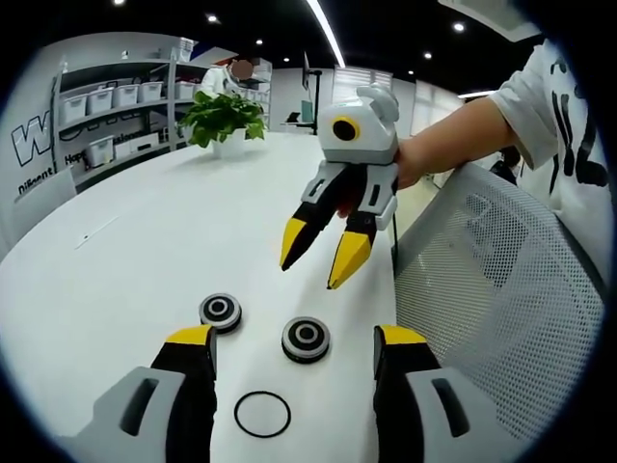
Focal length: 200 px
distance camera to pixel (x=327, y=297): 22cm
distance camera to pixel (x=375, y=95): 15cm
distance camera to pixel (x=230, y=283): 23cm
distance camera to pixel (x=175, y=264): 24cm
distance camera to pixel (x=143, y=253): 25cm
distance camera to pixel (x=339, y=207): 23cm
